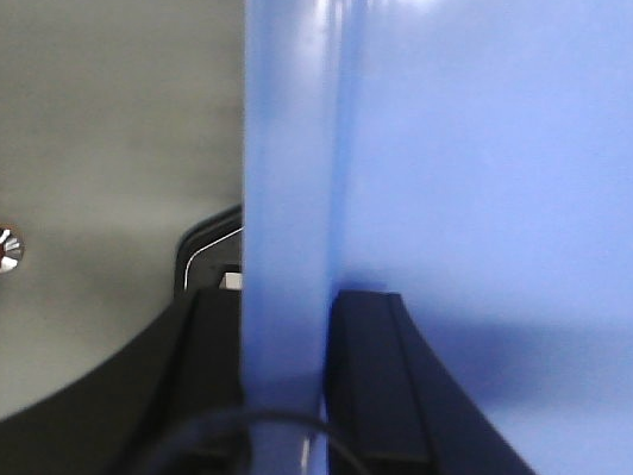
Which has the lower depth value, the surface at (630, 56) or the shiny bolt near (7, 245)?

The surface at (630, 56)

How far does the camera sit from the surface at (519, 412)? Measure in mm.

Roughly 140 mm

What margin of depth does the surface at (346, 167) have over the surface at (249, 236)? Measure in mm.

Roughly 23 mm

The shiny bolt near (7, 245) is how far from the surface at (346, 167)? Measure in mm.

Roughly 1003 mm

